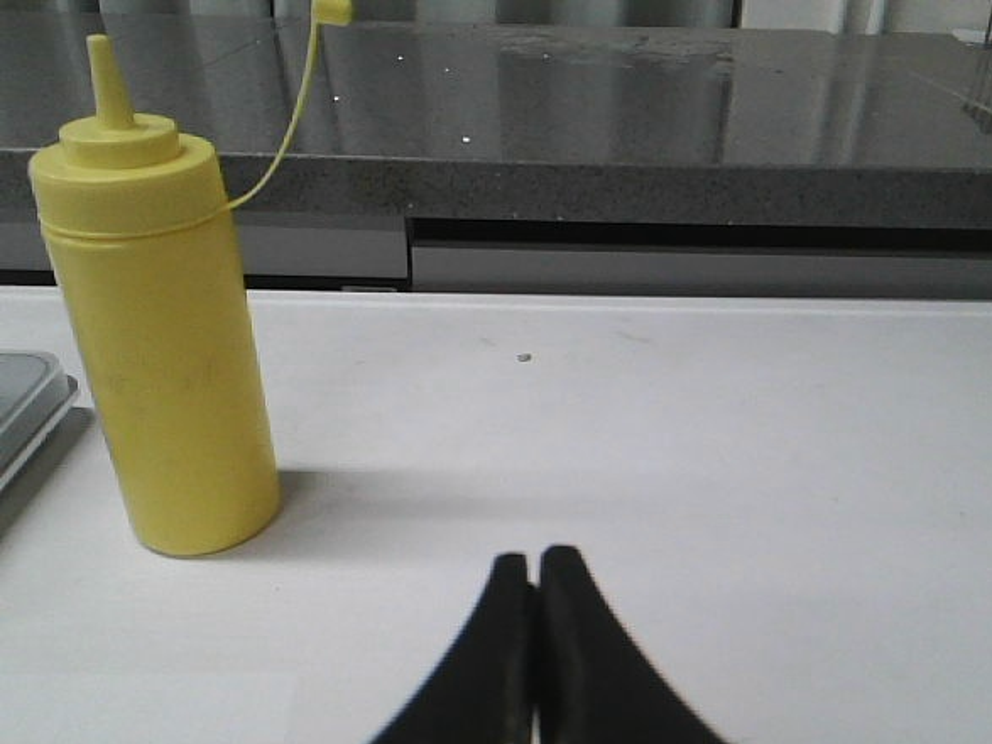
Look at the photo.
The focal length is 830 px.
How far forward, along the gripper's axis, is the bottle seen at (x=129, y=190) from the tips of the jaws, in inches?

7.0 in.

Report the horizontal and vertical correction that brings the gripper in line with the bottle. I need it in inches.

Left: 5.3 in and up: 1.4 in.

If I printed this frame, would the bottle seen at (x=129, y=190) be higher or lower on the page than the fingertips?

Higher.

